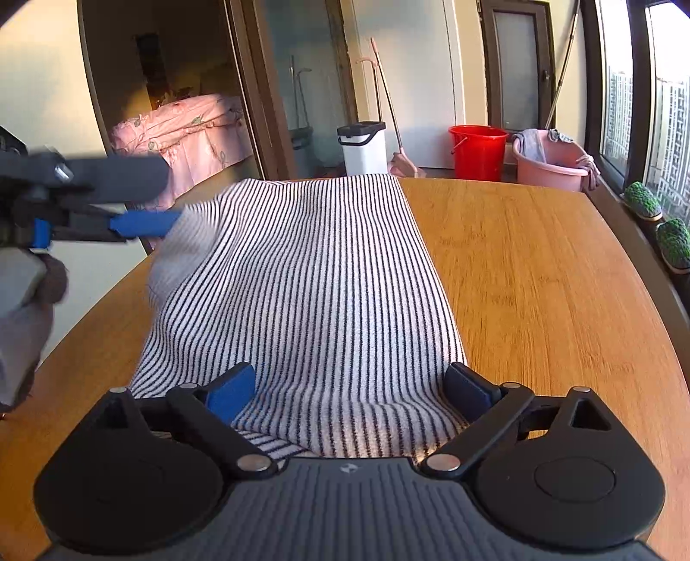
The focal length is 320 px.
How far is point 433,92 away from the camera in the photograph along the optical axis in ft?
5.33

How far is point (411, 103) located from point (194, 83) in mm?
2671

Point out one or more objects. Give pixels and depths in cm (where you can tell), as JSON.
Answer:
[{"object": "red bucket", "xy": [477, 152], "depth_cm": 149.9}, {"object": "wooden table", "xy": [538, 279], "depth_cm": 22.6}, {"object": "white bin", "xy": [365, 147], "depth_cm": 149.2}, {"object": "pink basin", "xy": [550, 163]}, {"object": "black-and-white striped garment", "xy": [309, 279]}]

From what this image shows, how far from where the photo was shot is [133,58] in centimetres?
226.1

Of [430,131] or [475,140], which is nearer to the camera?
[475,140]

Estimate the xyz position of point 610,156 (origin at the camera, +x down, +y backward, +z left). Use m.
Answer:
(-0.744, -1.215, -1.448)

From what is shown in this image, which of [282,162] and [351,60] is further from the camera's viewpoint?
[351,60]

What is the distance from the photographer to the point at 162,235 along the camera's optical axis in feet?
0.58

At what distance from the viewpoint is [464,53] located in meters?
1.41

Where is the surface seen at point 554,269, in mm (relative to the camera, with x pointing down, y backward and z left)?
(-19, -232, -174)

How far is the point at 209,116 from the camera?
4.677 feet

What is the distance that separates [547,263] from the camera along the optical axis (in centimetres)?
24.0

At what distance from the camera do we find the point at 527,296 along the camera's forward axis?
0.703ft

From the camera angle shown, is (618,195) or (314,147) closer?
(618,195)

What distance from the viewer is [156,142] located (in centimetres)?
121.2

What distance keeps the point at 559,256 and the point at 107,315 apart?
17.19 inches

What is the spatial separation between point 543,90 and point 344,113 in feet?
4.14

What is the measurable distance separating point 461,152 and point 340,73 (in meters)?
0.91
